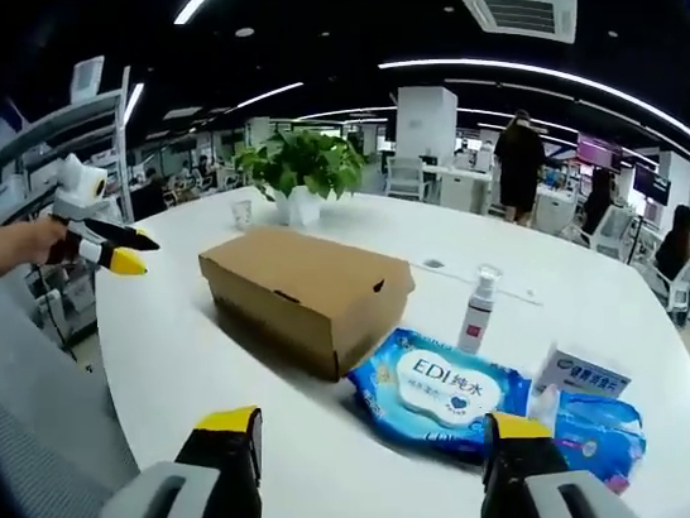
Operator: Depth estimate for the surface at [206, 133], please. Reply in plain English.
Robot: The surface at [206, 133] sits 214.6 inches from the camera.
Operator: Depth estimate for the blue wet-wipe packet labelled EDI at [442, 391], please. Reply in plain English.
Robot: The blue wet-wipe packet labelled EDI at [442, 391] sits 8.5 inches from the camera.
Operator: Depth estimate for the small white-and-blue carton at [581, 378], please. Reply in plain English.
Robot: The small white-and-blue carton at [581, 378] sits 7.3 inches from the camera.
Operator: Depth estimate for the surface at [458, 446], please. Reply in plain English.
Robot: The surface at [458, 446] sits 6.5 inches from the camera.
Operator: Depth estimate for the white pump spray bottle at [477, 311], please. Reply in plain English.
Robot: The white pump spray bottle at [477, 311] sits 10.1 inches from the camera.
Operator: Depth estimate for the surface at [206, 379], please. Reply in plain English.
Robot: The surface at [206, 379] sits 10.6 inches from the camera.
